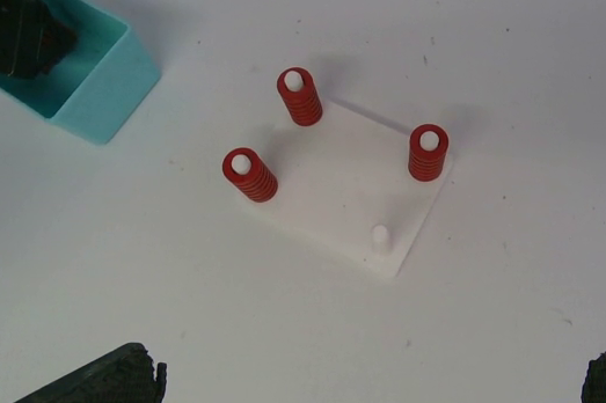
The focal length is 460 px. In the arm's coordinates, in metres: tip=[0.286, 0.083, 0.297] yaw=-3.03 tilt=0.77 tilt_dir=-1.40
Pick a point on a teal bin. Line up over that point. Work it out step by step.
Teal bin: at (94, 88)
Going straight down, the gripper lands at: (388, 361)
Gap right in the image ≈ -0.244 m
Gap up in the image ≈ 0.223 m
Image right, in the arm's axes = (cos(yaw), sin(yaw)) = (cos(-3.03), sin(-3.03)) = (-0.994, -0.111)
Image up, in the arm's axes = (-sin(yaw), cos(yaw)) = (0.111, -0.994)
Move = gap right * image right + gap up * image up = -0.244 * (-0.994, -0.111) + 0.223 * (0.111, -0.994) = (0.267, -0.195) m
Target = tip + move = (0.286, 0.083) + (0.267, -0.195) = (0.553, -0.112) m
Length of the move = sqrt(0.267^2 + (-0.195)^2) = 0.331 m
Already lined up (within 0.02 m)? 0.331 >= 0.02, so no
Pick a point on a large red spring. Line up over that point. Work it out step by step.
Large red spring: at (429, 140)
Going straight down, the gripper lands at: (388, 361)
Gap right in the image ≈ 0.036 m
Gap up in the image ≈ 0.162 m
Image right, in the arm's axes = (cos(yaw), sin(yaw)) = (cos(-3.03), sin(-3.03)) = (-0.994, -0.111)
Image up, in the arm's axes = (-sin(yaw), cos(yaw)) = (0.111, -0.994)
Move = gap right * image right + gap up * image up = 0.036 * (-0.994, -0.111) + 0.162 * (0.111, -0.994) = (-0.018, -0.165) m
Target = tip + move = (0.286, 0.083) + (-0.018, -0.165) = (0.268, -0.082) m
Length of the move = sqrt((-0.018)^2 + (-0.165)^2) = 0.166 m
Already lined up (within 0.02 m)? 0.166 >= 0.02, so no
